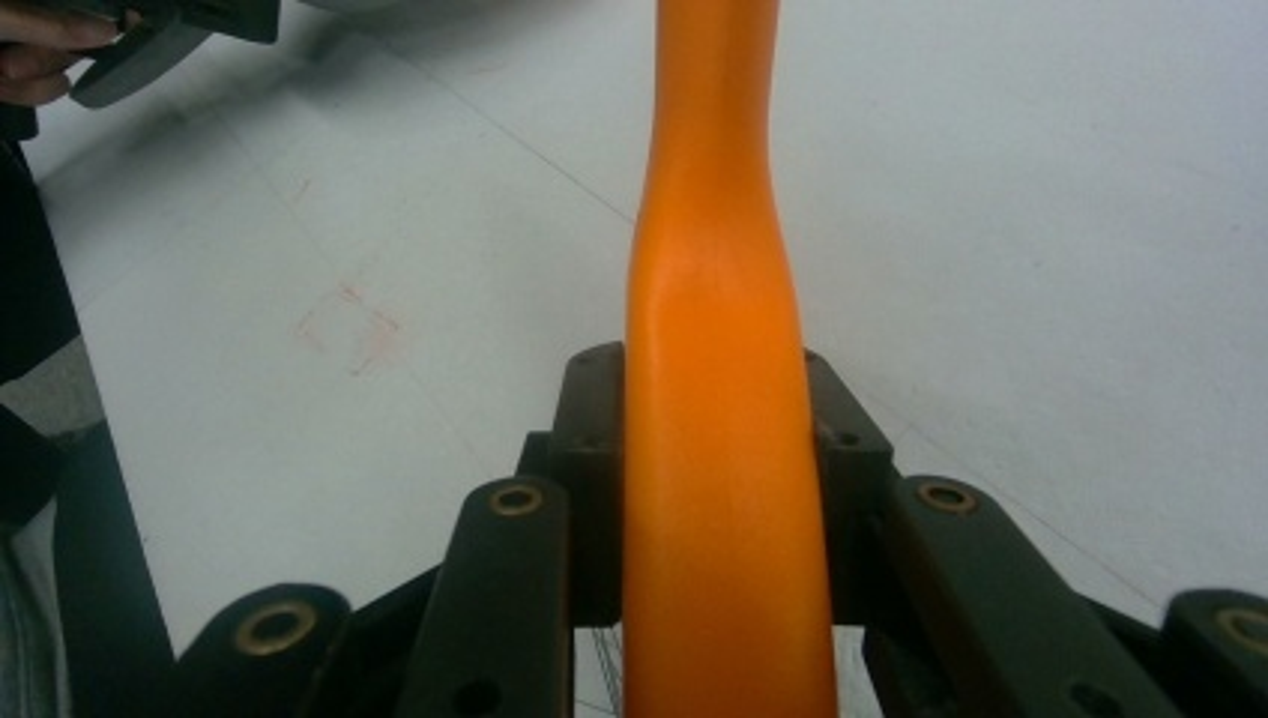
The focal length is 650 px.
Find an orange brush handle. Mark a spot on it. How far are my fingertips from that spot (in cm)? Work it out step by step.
Where the fingertips would meet: pixel (684, 396), depth ≈ 11.2 cm
Orange brush handle: pixel (728, 614), depth ≈ 6.8 cm
Forward = object depth - fingertip depth = 6.8 - 11.2 = -4.4 cm
Right of the fingertips ≈ 0.1 cm
Down from the fingertips ≈ 2.0 cm
Distance = sqrt(forward^2 + right^2 + down^2) = sqrt((-4.4)^2 + 0.1^2 + 2.0^2) = 4.8 cm
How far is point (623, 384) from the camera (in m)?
0.094
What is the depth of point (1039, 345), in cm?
16.8
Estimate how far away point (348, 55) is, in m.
0.343
